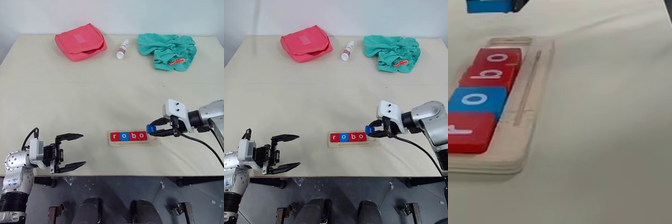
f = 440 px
Operator: What's the camera depth reading for the block at 490,4, in millimeters?
Robot: 320
Operator: Do you think pixel 554,86 or the tray at 515,133 is closer to the camera?
Robot: tray at 515,133
Operator: Please determine how far apart pixel 562,50 and the tray at 515,133 are. I need it in millimeters.
Robot: 118
Operator: How far back from the lens is pixel 478,133, in millimeters?
Robot: 211
Operator: How far is pixel 498,174 from where the picture was taken, in millimeters?
Robot: 200
Operator: Is it the case that pixel 553,164 lies farther from the camera than pixel 562,50?
Robot: Nope.
